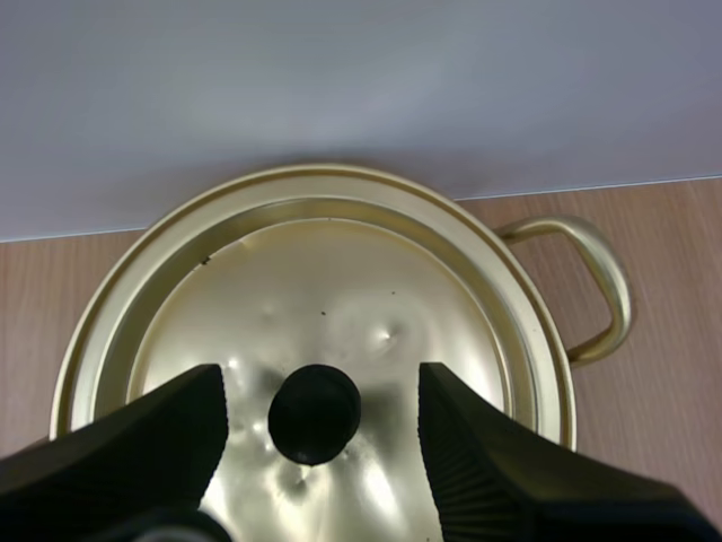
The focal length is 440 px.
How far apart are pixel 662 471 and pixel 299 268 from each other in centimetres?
20.6

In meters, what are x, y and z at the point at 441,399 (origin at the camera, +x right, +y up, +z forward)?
(0.016, -0.029, 0.097)

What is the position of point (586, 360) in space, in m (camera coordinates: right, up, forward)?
(0.075, -0.031, 0.151)

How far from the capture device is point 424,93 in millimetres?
135

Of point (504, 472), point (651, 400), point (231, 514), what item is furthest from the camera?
point (651, 400)

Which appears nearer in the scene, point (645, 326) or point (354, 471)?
point (354, 471)

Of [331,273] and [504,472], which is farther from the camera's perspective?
[331,273]

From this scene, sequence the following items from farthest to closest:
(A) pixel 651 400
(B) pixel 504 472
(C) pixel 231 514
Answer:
(A) pixel 651 400, (C) pixel 231 514, (B) pixel 504 472

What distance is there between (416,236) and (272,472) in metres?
0.095

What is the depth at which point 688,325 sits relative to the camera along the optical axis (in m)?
0.227

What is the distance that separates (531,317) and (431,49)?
0.094 metres

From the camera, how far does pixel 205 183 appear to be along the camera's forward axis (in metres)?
0.183

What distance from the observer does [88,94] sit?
0.399 ft

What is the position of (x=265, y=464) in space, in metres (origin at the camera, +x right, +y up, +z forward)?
(-0.034, -0.065, 0.145)

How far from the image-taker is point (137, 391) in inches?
6.03

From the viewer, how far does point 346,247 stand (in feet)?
0.525

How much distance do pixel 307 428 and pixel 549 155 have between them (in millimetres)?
152

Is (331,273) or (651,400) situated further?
(651,400)

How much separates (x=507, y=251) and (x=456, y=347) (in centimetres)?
3.9

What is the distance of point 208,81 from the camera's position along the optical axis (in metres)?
0.121

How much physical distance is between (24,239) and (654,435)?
34.2 centimetres

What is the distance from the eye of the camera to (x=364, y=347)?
0.499ft

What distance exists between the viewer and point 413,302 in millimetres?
156
